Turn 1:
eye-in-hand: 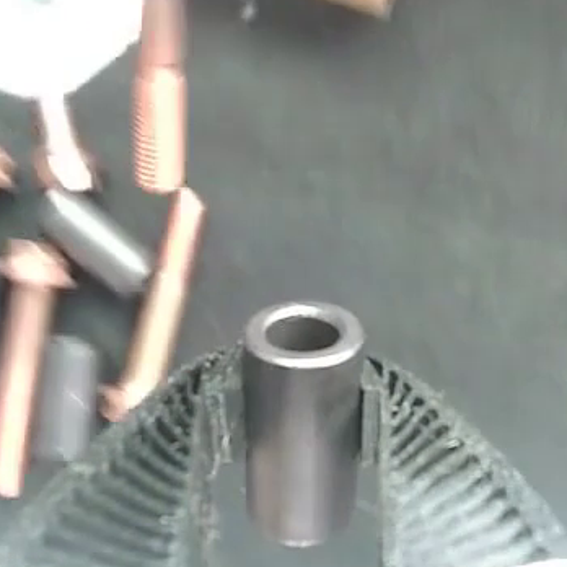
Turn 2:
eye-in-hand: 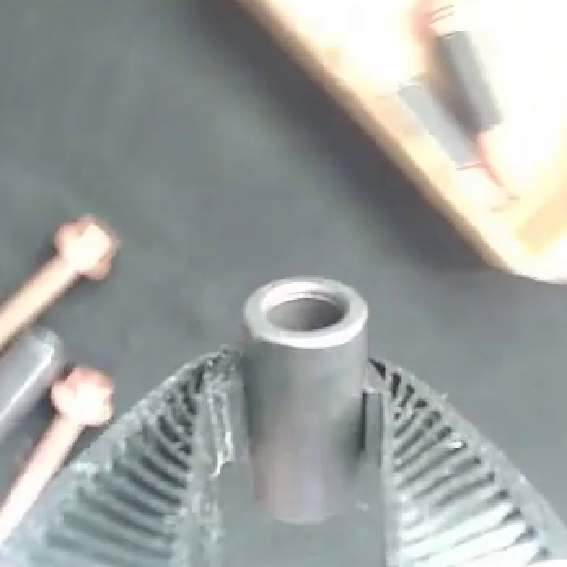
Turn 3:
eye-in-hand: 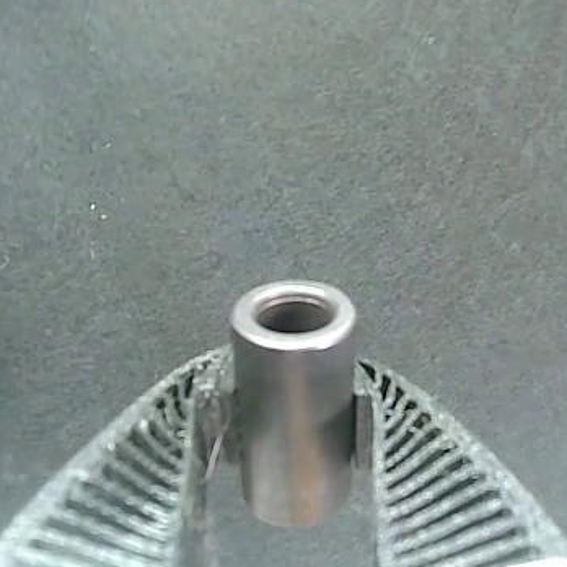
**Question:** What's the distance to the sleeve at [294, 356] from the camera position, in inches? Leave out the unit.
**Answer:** 4.3

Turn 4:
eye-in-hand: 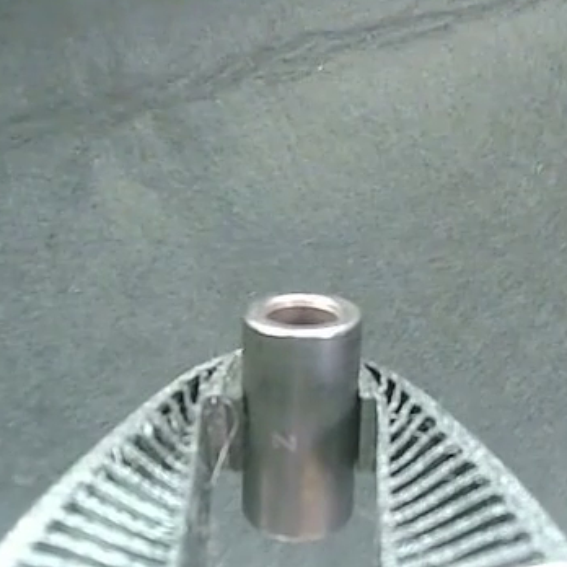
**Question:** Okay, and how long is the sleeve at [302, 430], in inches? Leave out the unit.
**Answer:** 1.6

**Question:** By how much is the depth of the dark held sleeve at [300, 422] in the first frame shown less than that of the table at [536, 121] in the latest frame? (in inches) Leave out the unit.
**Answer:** 7.4

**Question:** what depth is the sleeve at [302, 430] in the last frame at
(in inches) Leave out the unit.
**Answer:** 4.6

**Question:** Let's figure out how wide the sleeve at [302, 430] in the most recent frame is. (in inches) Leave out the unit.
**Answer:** 0.8

